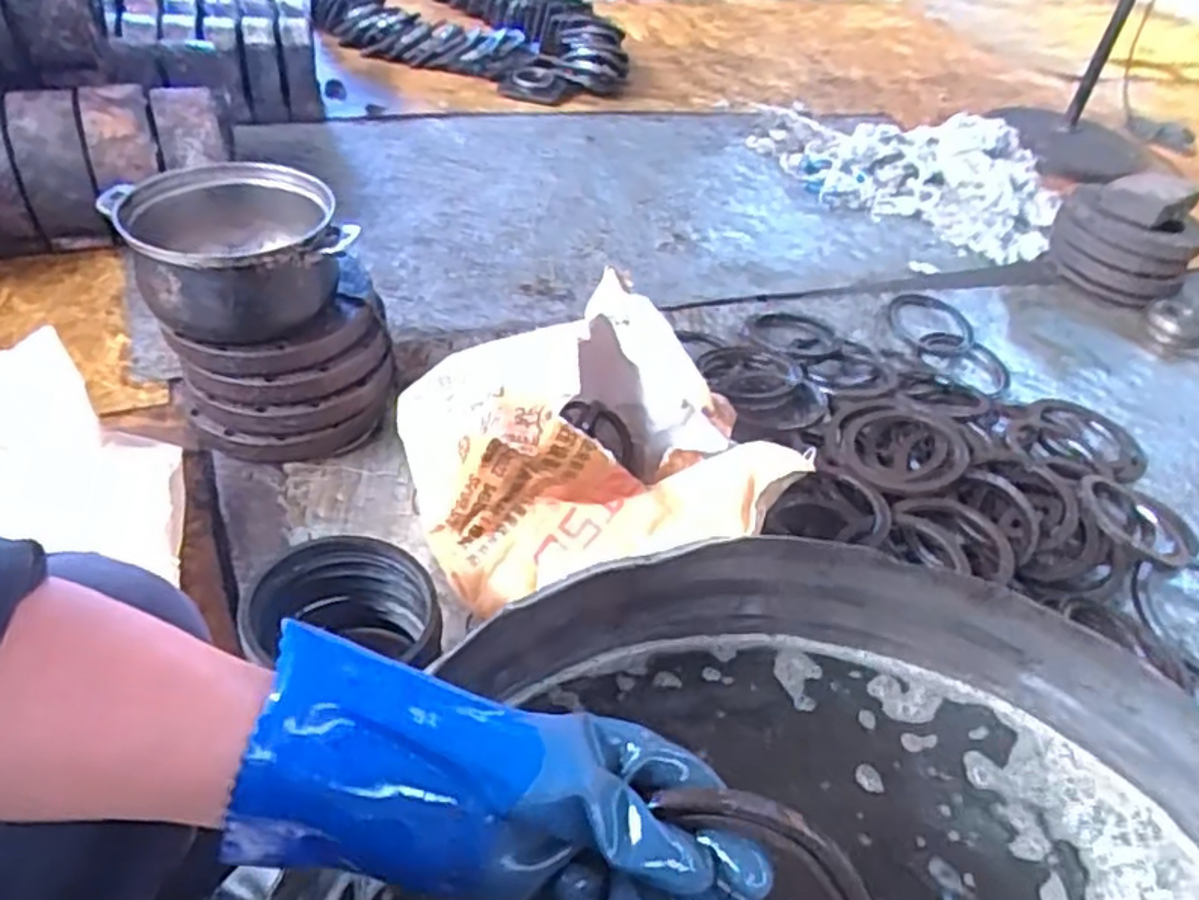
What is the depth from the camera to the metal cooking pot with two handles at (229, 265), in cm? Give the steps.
Edge pixels: (115, 230), (360, 230)
Physical span across the view ≈ 27.6 cm
Span in pixels = 360 − 115 = 245 px
Focal length ≈ 860 px
Depth = focal length × physical span / span in pixels = 860 × 27.6 / 245 = 96.9 cm
